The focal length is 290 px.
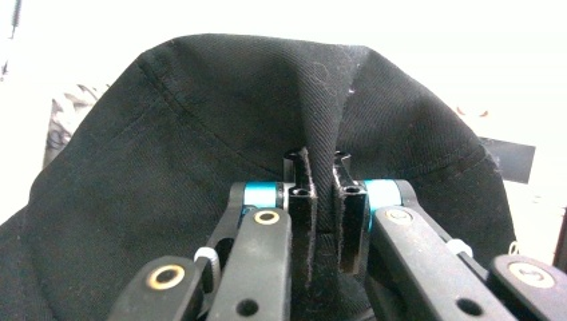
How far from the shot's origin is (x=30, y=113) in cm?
195.4

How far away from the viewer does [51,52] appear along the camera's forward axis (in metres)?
2.081

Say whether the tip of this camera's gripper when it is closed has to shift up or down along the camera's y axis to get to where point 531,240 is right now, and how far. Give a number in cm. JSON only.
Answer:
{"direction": "down", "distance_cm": 63.5}

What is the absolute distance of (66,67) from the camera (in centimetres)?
224.6

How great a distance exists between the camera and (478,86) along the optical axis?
2574 mm

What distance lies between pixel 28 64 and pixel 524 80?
3876 millimetres

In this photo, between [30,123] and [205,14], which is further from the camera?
[205,14]

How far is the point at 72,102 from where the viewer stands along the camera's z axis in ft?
7.774

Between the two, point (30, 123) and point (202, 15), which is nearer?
point (30, 123)

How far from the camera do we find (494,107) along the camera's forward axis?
2.591 meters

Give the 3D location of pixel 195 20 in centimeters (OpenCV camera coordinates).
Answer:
(-76.8, -122.1, 253.7)

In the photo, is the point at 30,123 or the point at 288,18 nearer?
the point at 30,123

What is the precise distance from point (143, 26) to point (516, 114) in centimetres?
340.4

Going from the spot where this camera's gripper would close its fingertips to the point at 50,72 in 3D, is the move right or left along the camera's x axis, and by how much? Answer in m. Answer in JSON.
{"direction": "left", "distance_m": 1.690}

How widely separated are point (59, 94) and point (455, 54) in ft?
10.802

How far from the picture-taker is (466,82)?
2574 mm

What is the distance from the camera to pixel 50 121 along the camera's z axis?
2.217m

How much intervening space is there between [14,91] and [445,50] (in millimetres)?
3255

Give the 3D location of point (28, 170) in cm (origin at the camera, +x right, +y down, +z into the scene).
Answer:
(-174.6, 7.3, 197.8)

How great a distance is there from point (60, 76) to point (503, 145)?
148.16 inches

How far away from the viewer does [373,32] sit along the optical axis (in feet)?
8.268

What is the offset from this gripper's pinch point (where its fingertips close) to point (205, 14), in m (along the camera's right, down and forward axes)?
(-0.691, -1.280, 2.412)

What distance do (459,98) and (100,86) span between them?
3.194 m

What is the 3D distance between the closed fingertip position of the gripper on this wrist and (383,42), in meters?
2.771

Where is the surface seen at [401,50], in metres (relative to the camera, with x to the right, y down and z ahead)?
(1.039, -0.965, 2.542)
